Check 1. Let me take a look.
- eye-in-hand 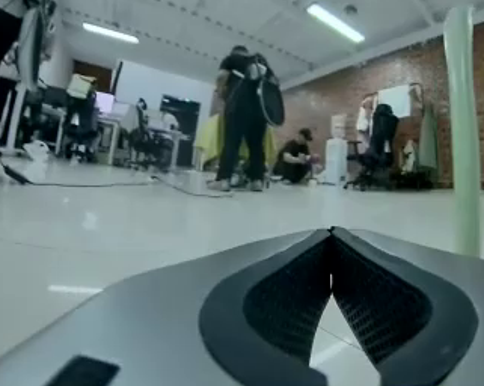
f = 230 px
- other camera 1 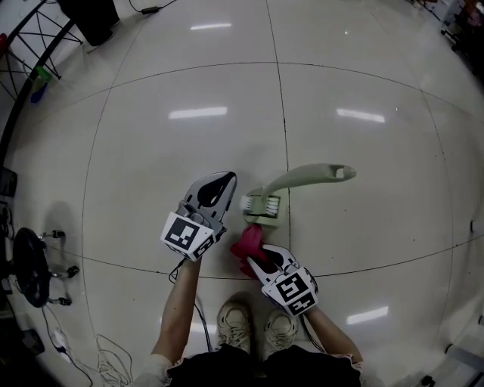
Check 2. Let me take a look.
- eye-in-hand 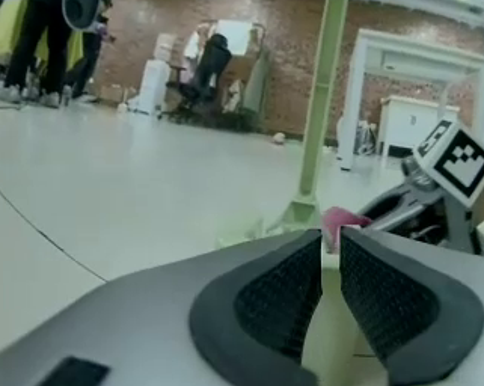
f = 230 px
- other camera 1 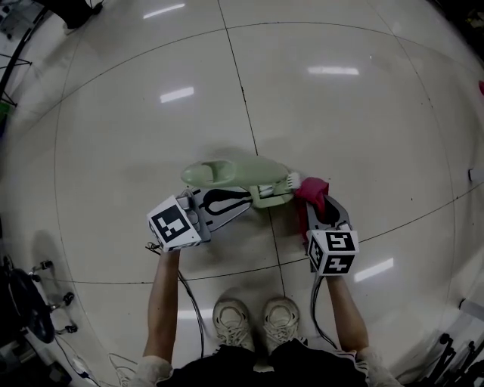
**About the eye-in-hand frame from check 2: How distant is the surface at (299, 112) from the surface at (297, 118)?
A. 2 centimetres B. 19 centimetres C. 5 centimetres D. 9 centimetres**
D. 9 centimetres

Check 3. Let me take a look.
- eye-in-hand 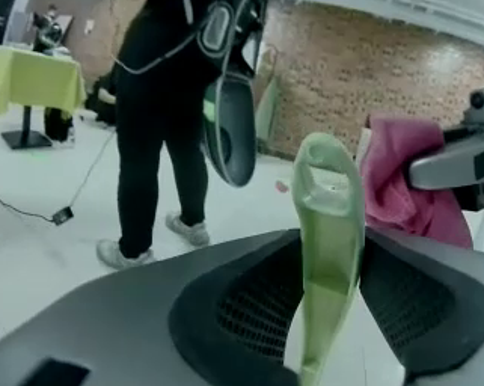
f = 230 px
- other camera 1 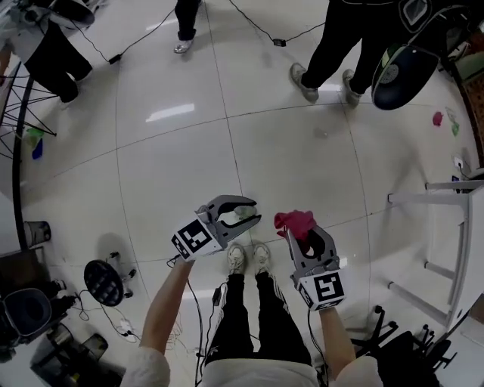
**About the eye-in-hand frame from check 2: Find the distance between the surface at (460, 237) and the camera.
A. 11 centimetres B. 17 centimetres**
B. 17 centimetres

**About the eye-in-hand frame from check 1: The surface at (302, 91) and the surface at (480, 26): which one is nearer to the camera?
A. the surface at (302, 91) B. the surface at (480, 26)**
B. the surface at (480, 26)

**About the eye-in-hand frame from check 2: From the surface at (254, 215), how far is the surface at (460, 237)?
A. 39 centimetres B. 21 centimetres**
A. 39 centimetres

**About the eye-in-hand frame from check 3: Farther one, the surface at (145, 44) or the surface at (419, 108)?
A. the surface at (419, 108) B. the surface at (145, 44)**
A. the surface at (419, 108)

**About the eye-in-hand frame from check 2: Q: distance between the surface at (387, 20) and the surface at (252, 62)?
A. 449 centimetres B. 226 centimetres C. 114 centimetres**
B. 226 centimetres

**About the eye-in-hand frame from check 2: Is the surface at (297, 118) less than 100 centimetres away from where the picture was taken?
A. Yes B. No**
B. No

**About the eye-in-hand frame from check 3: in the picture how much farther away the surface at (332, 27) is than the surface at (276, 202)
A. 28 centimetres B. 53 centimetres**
B. 53 centimetres

